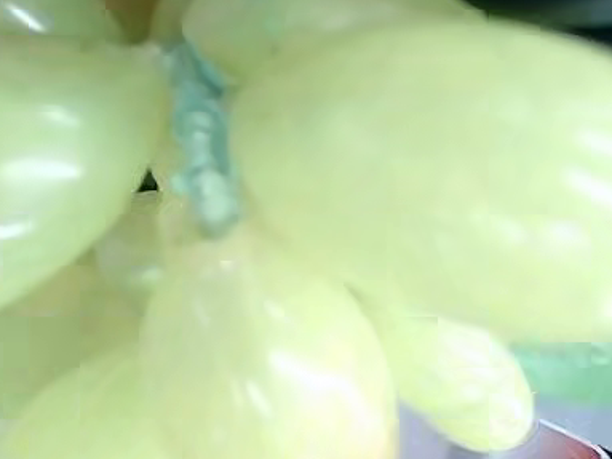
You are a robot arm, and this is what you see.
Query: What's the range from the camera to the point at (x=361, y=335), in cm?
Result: I'd estimate 7.1 centimeters.
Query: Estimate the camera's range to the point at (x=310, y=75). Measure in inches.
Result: Maybe 2.5 inches.
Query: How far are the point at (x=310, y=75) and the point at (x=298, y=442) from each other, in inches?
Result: About 1.8 inches.
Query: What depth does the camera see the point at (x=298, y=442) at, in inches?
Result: Roughly 2.5 inches from the viewpoint.
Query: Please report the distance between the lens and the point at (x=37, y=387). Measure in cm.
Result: Around 8.6 centimeters.
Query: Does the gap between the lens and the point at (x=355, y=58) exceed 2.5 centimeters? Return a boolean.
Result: True
